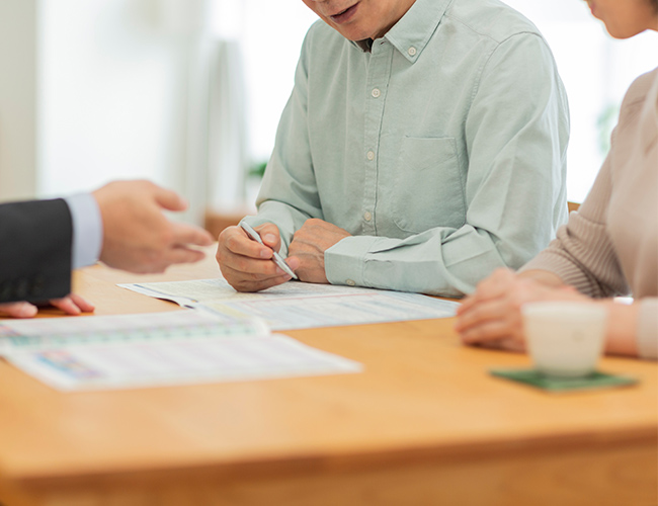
Query: What's the camera depth reading for the sweater sleeve at (587, 247)?
A: 545 cm B: 146 cm C: 282 cm
Result: B
Query: depth of the white pen at (274, 256)
A: 155 cm B: 354 cm C: 103 cm D: 234 cm
Result: A
Query: Could you tell me whether the white cup at (565, 336) would fit into a gap 4.4 cm wide?
A: Yes B: No
Result: B
Query: Distance of the white paper document at (302, 303) from the lens?
A: 79 cm B: 44 cm C: 145 cm D: 264 cm
Result: C
Query: The white cup at (565, 336) — depth?
A: 68 cm B: 105 cm
Result: B
